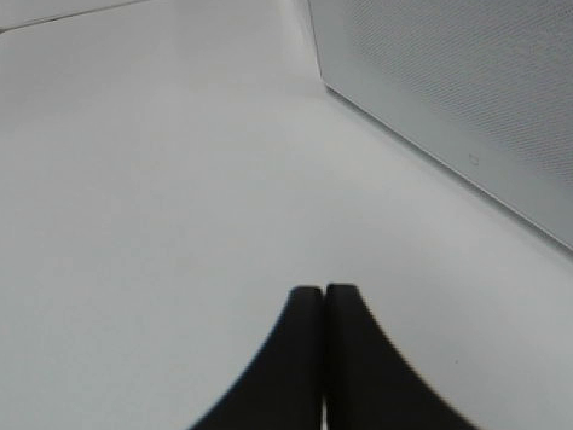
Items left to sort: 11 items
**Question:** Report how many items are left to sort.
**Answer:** There are 11 items left to sort.

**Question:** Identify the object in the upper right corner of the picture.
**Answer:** It is a pale grey panel with a finely dotted, mesh-like surface.

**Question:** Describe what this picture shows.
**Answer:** A dark gripper is seen over a mostly bare, pale surface, with a finely dotted grey panel off to one side.

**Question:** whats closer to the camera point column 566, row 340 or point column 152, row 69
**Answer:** Point column 566, row 340

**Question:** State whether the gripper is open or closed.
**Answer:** It is closed.

